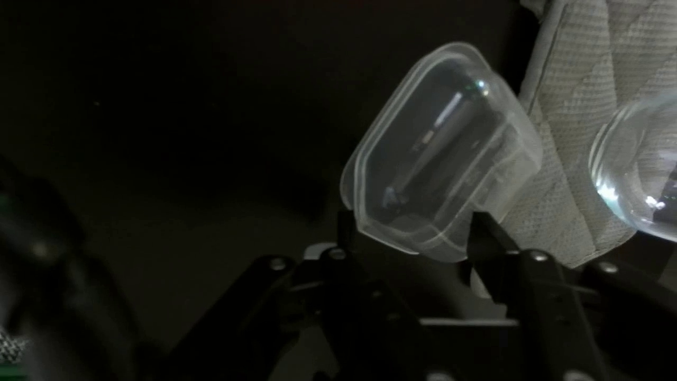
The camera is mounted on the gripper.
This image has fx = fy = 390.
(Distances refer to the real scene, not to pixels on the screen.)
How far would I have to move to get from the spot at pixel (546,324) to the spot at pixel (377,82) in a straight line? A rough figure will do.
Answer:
Best guess: 4in.
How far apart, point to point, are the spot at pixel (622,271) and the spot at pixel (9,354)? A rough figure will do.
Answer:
Looks like 8in.
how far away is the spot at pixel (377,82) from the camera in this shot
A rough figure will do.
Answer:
Maybe 6in.
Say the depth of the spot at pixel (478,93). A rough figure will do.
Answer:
Roughly 7in from the viewpoint.
